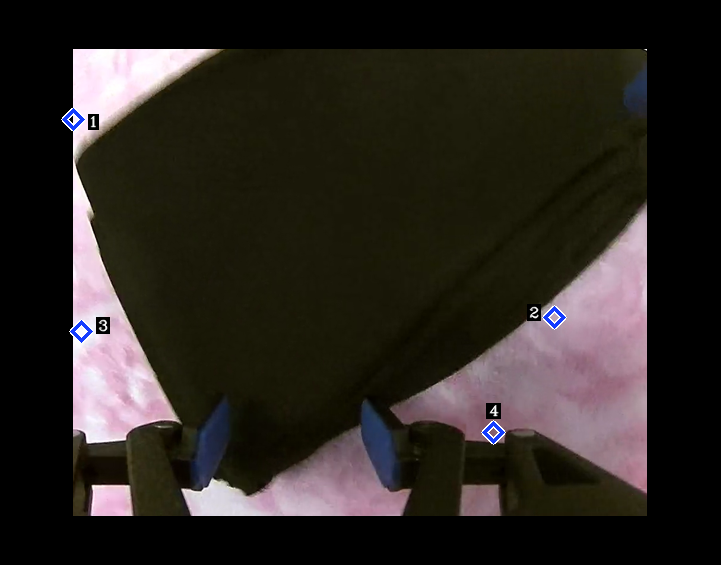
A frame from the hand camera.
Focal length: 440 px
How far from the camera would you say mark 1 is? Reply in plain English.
Close to 0.379 meters.

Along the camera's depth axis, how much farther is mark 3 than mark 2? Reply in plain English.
0.054 meters farther.

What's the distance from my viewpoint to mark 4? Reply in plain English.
About 0.192 meters from the camera.

